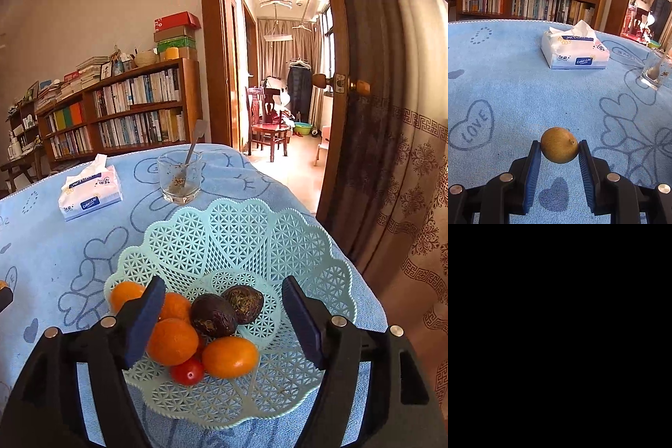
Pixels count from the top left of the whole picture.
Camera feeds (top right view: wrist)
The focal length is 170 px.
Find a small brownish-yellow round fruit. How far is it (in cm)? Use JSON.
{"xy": [559, 145], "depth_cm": 11.0}
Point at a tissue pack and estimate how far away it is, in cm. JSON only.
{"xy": [575, 52], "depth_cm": 30.7}
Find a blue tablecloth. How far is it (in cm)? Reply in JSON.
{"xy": [478, 85], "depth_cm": 24.4}
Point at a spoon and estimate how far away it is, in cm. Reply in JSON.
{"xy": [655, 73], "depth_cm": 32.4}
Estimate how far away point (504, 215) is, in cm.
5.1
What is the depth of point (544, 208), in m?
0.136
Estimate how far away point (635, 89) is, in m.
0.309
